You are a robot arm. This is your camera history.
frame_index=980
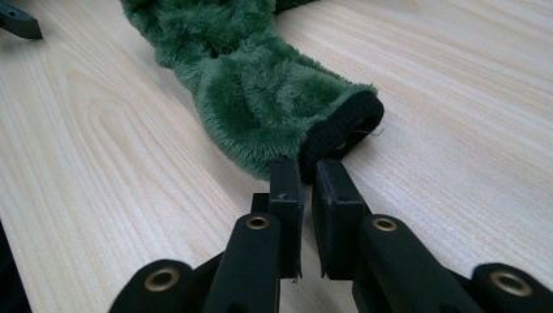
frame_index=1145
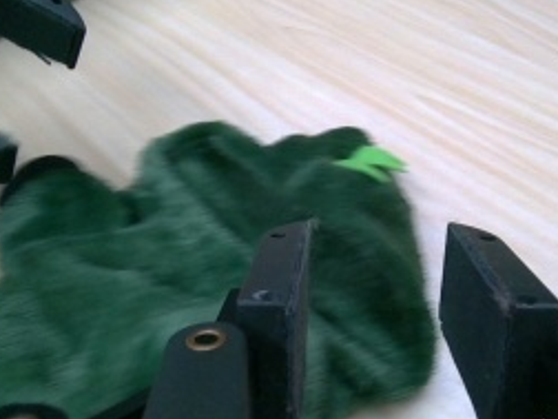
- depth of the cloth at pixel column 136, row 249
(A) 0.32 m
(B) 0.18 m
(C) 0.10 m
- B
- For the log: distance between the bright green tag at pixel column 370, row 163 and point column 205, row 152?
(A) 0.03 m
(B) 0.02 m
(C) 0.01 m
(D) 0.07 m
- D
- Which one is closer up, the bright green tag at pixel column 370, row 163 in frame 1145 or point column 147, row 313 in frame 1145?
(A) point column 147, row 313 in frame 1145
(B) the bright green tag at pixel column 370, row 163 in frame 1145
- A
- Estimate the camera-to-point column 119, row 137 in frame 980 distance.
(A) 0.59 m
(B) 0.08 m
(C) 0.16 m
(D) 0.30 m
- C
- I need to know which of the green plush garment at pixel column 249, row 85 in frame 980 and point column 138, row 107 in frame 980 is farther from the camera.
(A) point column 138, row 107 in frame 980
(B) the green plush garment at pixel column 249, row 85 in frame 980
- A
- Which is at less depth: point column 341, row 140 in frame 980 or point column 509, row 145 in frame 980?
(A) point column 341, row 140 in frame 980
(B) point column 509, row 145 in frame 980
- A
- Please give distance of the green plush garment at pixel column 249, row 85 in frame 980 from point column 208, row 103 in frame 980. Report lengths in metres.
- 0.02 m
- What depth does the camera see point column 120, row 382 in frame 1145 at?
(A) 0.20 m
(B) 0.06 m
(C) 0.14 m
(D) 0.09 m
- C
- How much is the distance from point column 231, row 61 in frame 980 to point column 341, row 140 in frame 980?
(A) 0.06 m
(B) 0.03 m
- A
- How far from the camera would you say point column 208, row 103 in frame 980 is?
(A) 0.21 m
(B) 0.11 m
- B
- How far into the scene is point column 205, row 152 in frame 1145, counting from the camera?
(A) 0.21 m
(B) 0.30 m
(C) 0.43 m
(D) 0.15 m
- A
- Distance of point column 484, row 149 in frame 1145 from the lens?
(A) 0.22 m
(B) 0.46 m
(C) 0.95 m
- A
